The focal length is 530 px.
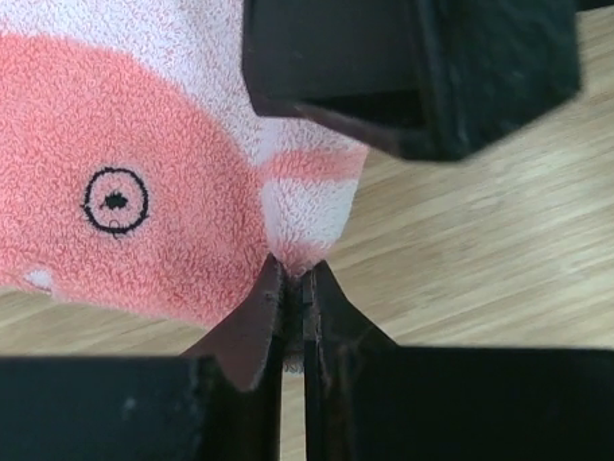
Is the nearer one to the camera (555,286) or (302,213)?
(302,213)

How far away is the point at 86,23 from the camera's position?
14.9 centimetres

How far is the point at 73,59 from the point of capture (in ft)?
0.492

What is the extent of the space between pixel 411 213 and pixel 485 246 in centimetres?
2.6

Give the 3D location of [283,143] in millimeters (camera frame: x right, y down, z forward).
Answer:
(-6, -23, 137)

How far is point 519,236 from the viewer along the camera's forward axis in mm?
170

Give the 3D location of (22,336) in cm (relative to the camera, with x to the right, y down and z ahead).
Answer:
(-10.1, 3.7, 18.9)

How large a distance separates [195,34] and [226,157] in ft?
0.116

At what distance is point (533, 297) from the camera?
0.173m

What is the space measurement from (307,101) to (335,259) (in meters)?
0.086

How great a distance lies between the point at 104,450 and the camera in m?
0.031

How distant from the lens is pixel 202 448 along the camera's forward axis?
3.8 cm

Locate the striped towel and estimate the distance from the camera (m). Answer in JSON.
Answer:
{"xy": [80, 150], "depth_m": 0.154}

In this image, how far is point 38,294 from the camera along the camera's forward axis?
0.185 m

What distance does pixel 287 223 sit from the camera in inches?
5.31

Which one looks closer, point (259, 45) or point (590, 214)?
point (259, 45)

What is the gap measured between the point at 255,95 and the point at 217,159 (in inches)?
1.54

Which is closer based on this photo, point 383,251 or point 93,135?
point 93,135
